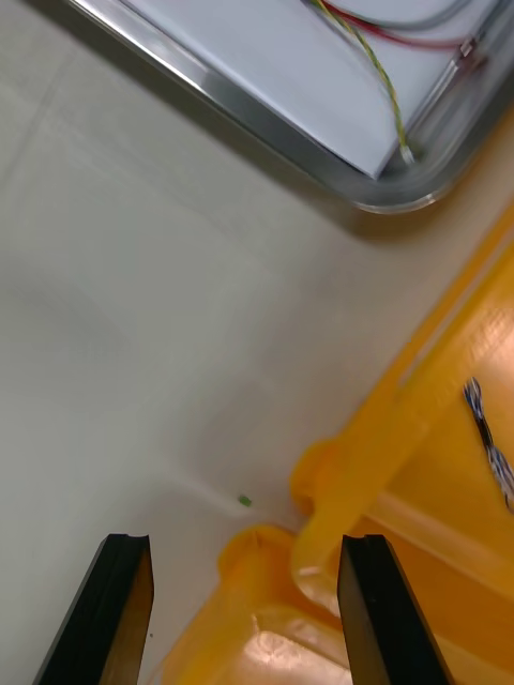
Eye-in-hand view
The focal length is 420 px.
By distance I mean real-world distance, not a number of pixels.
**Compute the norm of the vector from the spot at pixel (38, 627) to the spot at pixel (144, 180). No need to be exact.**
about 26 centimetres

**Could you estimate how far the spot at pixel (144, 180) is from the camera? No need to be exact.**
about 20 centimetres

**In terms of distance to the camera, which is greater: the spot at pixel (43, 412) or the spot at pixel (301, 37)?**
the spot at pixel (43, 412)

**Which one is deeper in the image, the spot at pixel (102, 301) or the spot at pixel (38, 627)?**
the spot at pixel (38, 627)

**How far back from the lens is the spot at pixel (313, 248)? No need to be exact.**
about 21 centimetres

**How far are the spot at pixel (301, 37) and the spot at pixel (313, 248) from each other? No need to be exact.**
about 9 centimetres

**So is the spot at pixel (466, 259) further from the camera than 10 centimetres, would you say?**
yes

